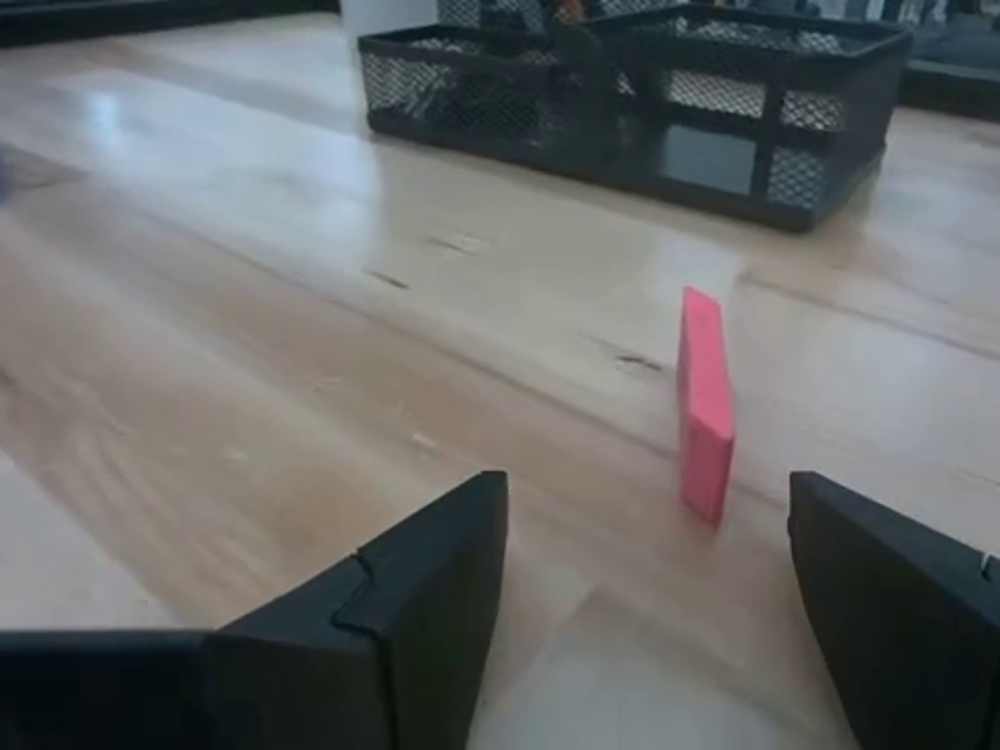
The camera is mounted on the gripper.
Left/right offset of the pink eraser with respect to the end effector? right 1.2 centimeters
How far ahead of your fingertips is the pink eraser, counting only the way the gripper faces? 1.5 centimeters
